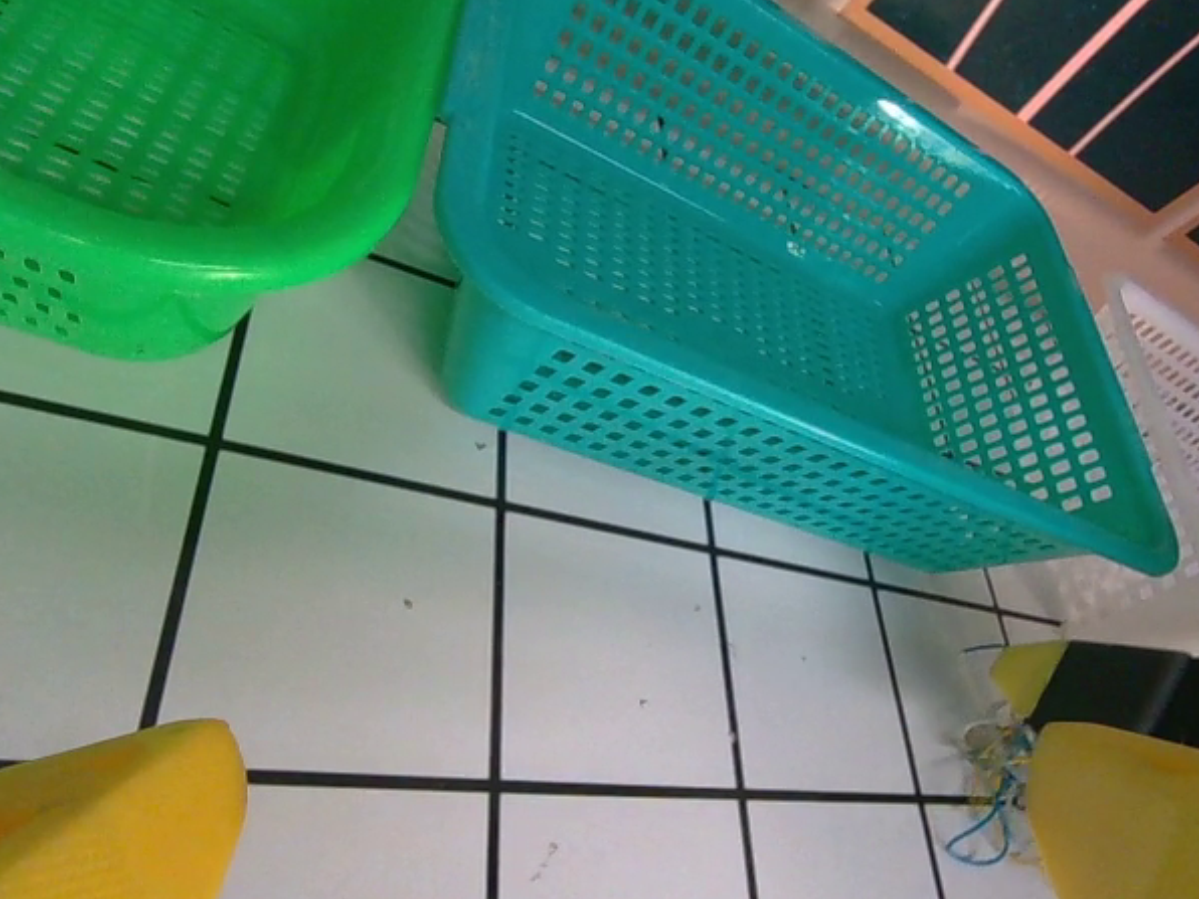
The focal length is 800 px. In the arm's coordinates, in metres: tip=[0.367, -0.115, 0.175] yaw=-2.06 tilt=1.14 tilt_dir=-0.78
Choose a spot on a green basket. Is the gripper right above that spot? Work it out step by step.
Green basket: pixel (204, 145)
Where the gripper would land: (295, 894)
Offset right in the image ≈ -0.093 m
Offset up in the image ≈ 0.242 m
Image right, in the arm's axes = (cos(yaw), sin(yaw)) = (cos(-2.06), sin(-2.06)) = (-0.470, -0.883)
Image up, in the arm's axes = (-sin(yaw), cos(yaw)) = (0.883, -0.470)
Move = offset right × image right + offset up × image up = -0.093 × (-0.470, -0.883) + 0.242 × (0.883, -0.470) = (0.257, -0.032) m
Target = tip + move = (0.367, -0.115) + (0.257, -0.032) = (0.624, -0.147) m
Distance to move = √(0.257² + (-0.032)²) = 0.259 m
Lined up (within 0.02 m)? 0.259 ≥ 0.02, so no
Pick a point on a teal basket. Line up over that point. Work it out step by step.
Teal basket: pixel (757, 290)
Where the gripper would land: (295, 894)
Offset right in the image ≈ 0.181 m
Offset up in the image ≈ 0.320 m
Image right, in the arm's axes = (cos(yaw), sin(yaw)) = (cos(-2.06), sin(-2.06)) = (-0.470, -0.883)
Image up, in the arm's axes = (-sin(yaw), cos(yaw)) = (0.883, -0.470)
Move = offset right × image right + offset up × image up = 0.181 × (-0.470, -0.883) + 0.320 × (0.883, -0.470) = (0.197, -0.310) m
Target = tip + move = (0.367, -0.115) + (0.197, -0.310) = (0.564, -0.425) m
Distance to move = √(0.197² + (-0.310)²) = 0.367 m
Already lined up (within 0.02 m)? 0.367 ≥ 0.02, so no
